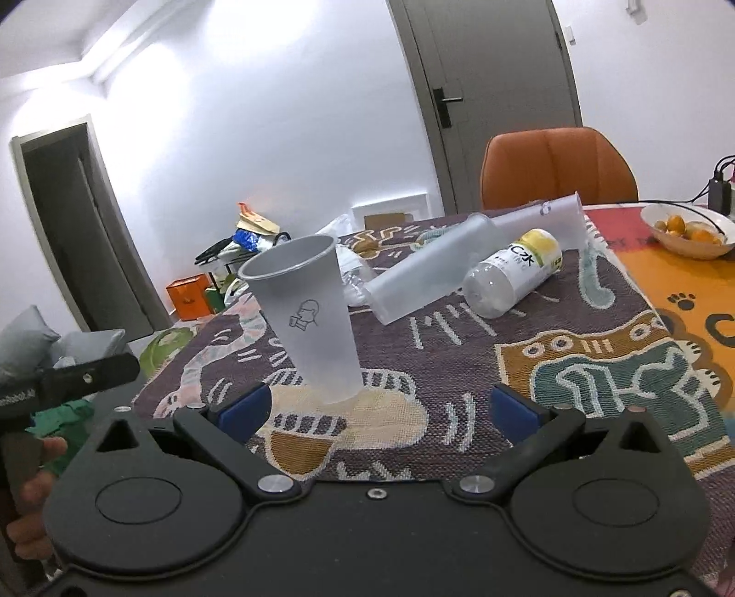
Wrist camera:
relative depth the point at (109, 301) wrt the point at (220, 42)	0.93 metres
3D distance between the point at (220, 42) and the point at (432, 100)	1.42 metres
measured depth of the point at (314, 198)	2.00 metres
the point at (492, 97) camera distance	1.50 metres
